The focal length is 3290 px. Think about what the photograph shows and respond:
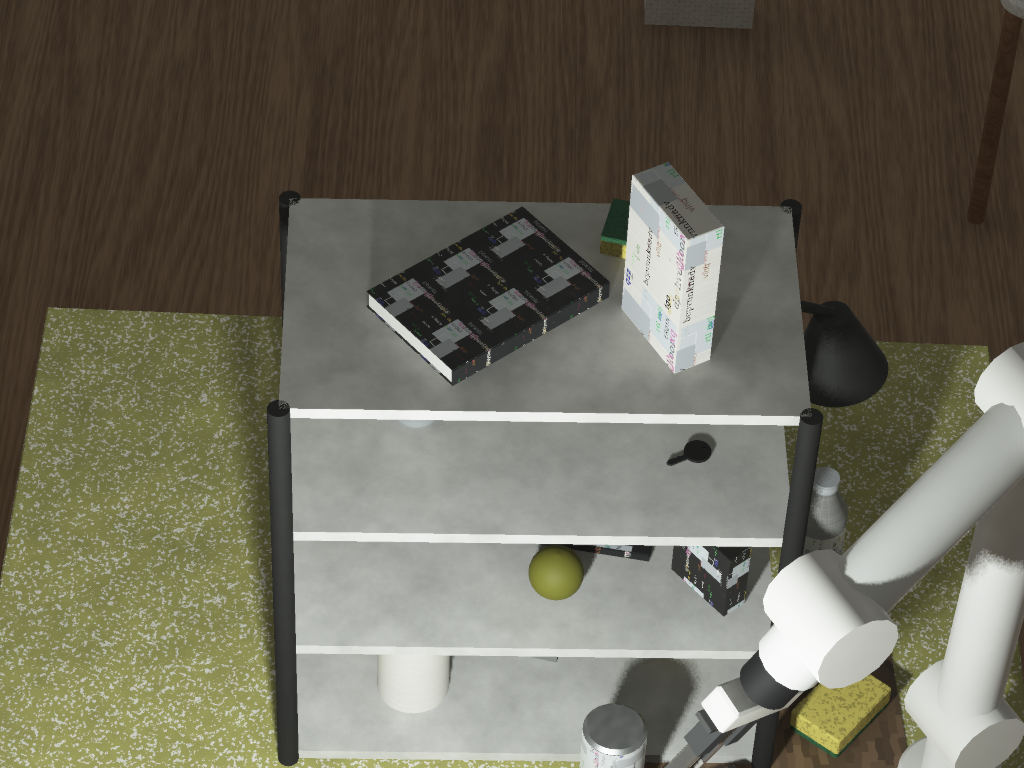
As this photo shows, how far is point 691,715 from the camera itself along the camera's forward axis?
3.486 meters

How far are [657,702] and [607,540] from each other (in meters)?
0.359

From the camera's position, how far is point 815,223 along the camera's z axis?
203.93 inches

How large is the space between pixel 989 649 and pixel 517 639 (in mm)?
474

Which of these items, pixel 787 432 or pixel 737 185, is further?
pixel 737 185

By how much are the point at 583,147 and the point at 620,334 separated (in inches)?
85.59

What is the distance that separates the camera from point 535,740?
136.11 inches

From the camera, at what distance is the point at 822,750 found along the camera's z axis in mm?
3476

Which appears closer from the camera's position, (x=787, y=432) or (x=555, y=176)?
(x=787, y=432)

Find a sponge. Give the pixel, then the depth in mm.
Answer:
(839, 713), 3473 mm

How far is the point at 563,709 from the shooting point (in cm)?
348.6

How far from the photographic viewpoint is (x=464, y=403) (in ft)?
10.063

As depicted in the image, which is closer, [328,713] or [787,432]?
[328,713]

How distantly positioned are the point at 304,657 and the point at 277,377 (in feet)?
1.409

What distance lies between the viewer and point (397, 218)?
323.5cm

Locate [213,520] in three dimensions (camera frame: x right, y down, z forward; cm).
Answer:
(-33.4, 15.3, 367.2)

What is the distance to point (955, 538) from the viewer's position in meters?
2.967

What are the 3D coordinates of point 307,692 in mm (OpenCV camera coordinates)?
(-217, 328, 3491)
